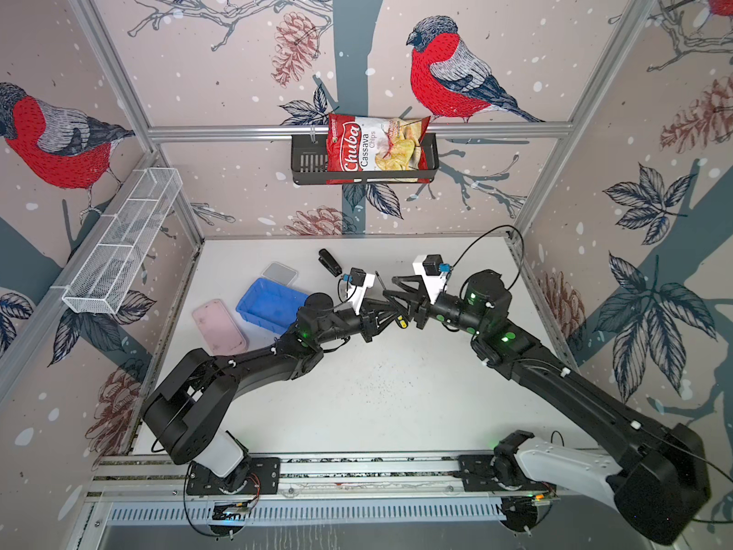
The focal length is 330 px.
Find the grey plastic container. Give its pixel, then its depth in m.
(279, 272), 1.112 m
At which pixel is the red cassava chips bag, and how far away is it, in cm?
(354, 143), 89.0 cm
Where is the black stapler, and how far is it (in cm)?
(334, 268), 110.7 cm
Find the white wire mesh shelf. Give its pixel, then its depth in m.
(98, 285), 0.707 m
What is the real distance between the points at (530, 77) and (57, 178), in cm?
111.9
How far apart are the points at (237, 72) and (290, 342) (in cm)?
69.7
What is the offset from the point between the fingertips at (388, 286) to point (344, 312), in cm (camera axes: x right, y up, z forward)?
-9.3, -5.5, -0.3
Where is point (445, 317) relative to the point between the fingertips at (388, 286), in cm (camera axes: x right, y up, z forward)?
9.9, -5.5, -7.7
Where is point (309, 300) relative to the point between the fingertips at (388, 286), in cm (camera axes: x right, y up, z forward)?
-16.2, -2.4, -6.7
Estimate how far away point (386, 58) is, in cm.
84.3
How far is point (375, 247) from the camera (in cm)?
123.6
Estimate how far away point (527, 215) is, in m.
1.186
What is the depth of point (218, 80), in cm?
86.9
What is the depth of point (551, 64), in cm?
84.3
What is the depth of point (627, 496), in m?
0.425
